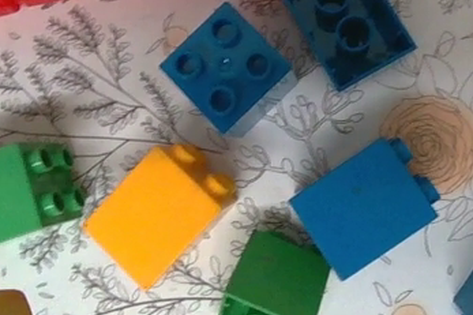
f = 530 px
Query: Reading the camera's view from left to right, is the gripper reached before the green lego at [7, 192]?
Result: no
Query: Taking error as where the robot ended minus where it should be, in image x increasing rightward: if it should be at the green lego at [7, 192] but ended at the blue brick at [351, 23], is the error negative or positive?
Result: positive
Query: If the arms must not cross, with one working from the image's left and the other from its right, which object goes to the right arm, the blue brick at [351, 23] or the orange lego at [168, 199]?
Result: the blue brick
